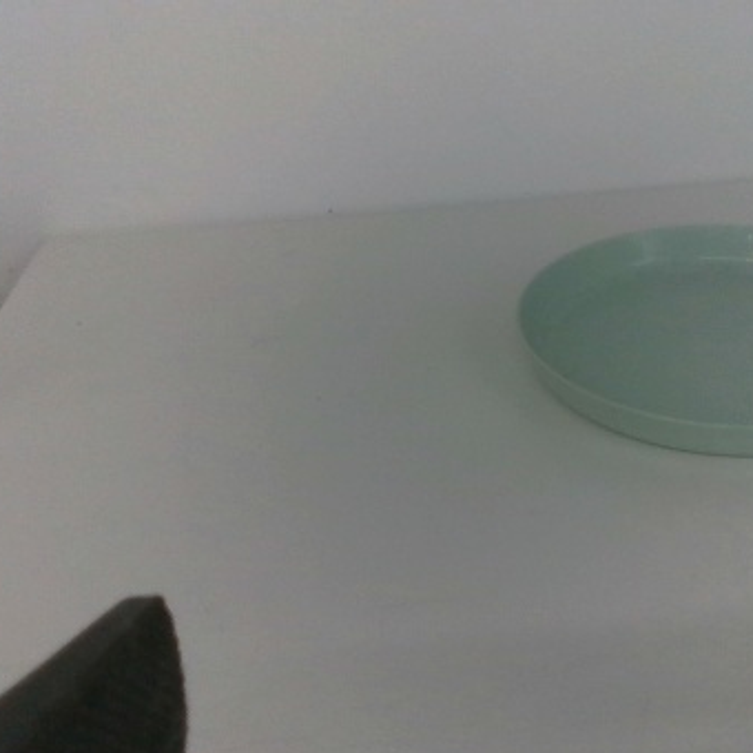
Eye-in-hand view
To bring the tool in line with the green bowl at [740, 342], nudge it right.
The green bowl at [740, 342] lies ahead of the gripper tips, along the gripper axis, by 34 centimeters.
